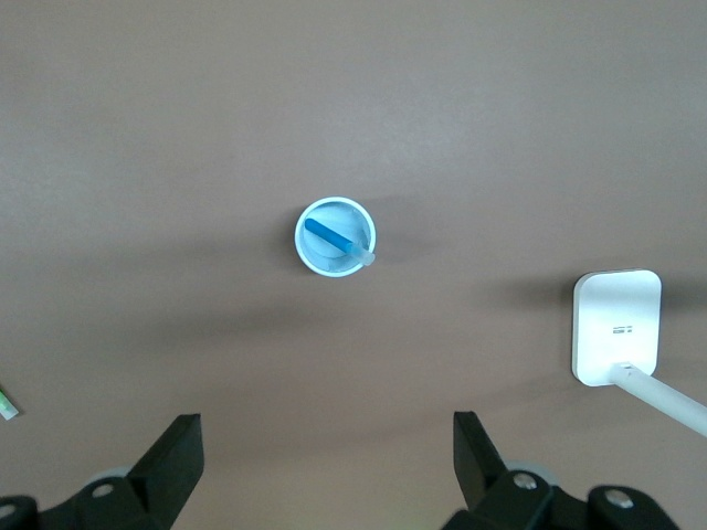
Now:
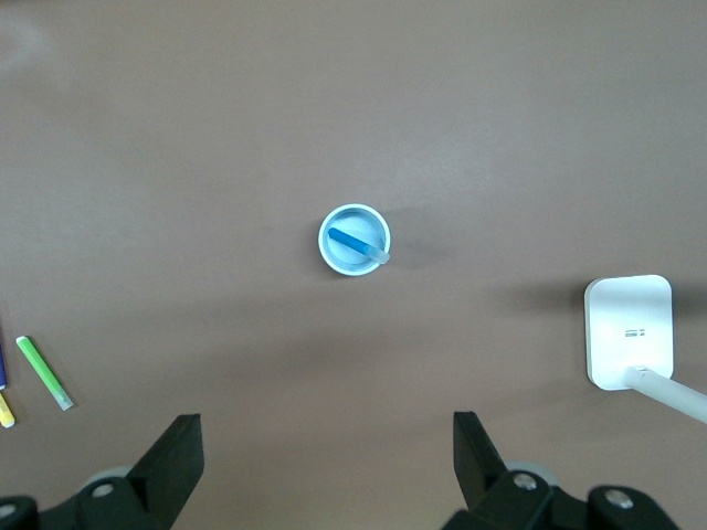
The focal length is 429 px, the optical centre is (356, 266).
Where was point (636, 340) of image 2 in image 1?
[623, 337]
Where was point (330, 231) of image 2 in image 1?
[307, 222]
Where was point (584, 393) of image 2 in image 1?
[568, 389]
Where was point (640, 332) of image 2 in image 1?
[627, 329]
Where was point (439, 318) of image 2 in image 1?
[423, 315]
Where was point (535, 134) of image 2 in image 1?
[532, 116]
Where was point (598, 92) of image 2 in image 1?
[602, 71]
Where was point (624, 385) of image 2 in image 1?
[608, 382]
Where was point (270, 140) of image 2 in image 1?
[236, 116]
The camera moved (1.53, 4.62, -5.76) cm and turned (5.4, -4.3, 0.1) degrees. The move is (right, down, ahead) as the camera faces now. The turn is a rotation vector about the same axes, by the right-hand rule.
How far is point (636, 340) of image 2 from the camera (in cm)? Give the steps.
Match in image 1: (623, 337)
Lens distortion: small
With the camera's turn undone = (623, 337) rotated by (-5.4, 4.3, -0.1) degrees = (677, 384)
Parallax in y = 384 − 340 = 44 px
Pixels from centre = 384 − 266 = 118 px
Depth = (focal length × move down − pixels from centre × move ahead) ÷ parallax = (429 × 4.62 − 118 × (-5.76)) ÷ 44 = (1981.98 − (-679.68)) ÷ 44 = 2661.66 ÷ 44 = 60.5 cm
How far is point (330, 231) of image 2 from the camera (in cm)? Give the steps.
Match in image 1: (307, 222)
Lens distortion: small
With the camera's turn undone = (307, 222) rotated by (-5.4, 4.3, -0.1) degrees = (340, 263)
Parallax in y = 263 − 231 = 32 px
Pixels from centre = 263 − 266 = -3 px
Depth = (focal length × move down − pixels from centre × move ahead) ÷ parallax = (429 × 4.62 − (-3) × (-5.76)) ÷ 32 = (1981.98 − 17.28) ÷ 32 = 1964.7 ÷ 32 = 61.4 cm
